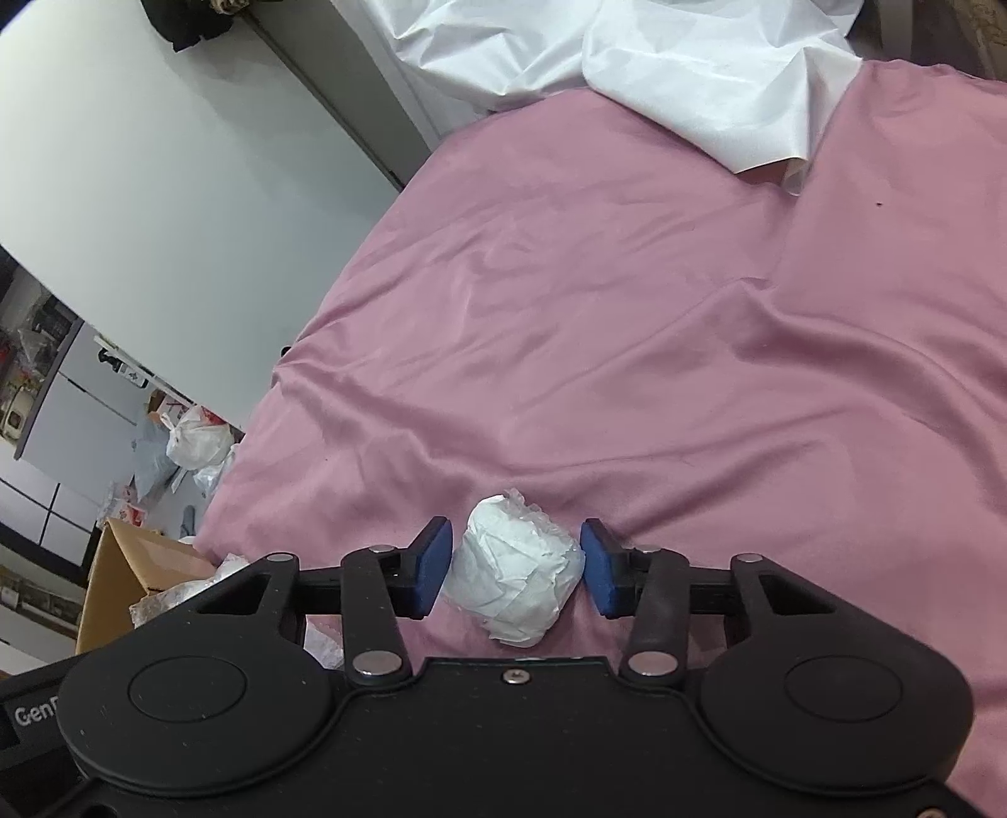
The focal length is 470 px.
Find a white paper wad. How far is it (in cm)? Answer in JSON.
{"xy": [513, 570], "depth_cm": 12.4}
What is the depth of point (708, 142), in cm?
21.6
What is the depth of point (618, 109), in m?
0.292
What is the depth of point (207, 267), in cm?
101.2
